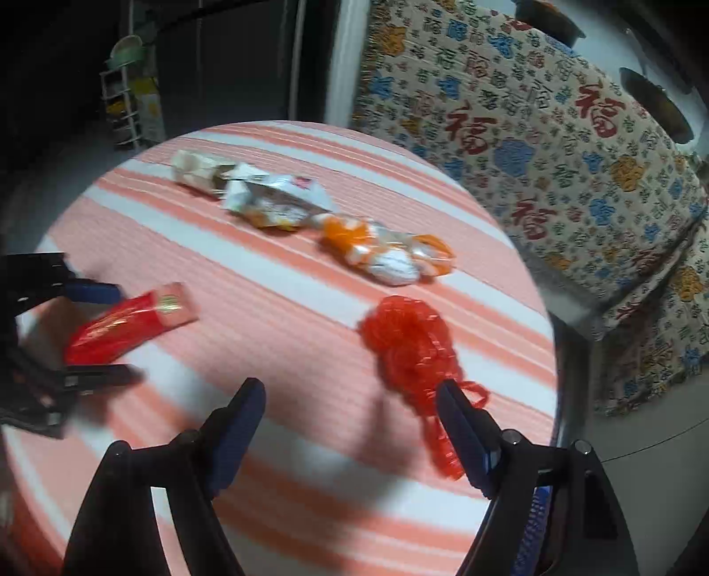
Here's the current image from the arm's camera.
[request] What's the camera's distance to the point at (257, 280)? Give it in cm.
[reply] 21.5
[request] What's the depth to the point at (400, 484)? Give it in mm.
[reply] 150
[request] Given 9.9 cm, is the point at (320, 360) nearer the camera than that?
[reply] no
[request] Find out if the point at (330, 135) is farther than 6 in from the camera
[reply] yes
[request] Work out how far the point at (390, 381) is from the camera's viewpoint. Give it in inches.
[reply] 7.4
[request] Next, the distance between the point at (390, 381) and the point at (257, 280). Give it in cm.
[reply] 13.3
